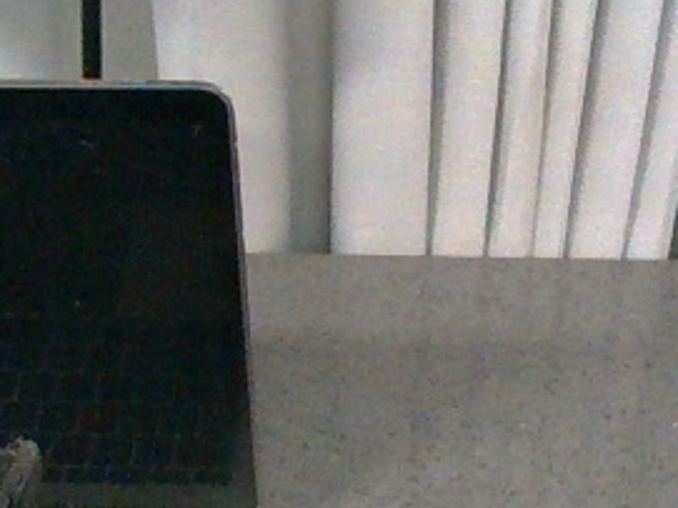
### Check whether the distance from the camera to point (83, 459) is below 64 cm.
Yes.

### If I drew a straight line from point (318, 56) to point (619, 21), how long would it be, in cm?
17.5 cm.

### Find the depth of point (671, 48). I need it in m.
0.552 m.

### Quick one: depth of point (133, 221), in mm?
325 mm.

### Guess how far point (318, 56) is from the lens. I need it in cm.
59.9 cm.

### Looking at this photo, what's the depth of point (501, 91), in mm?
571 mm.

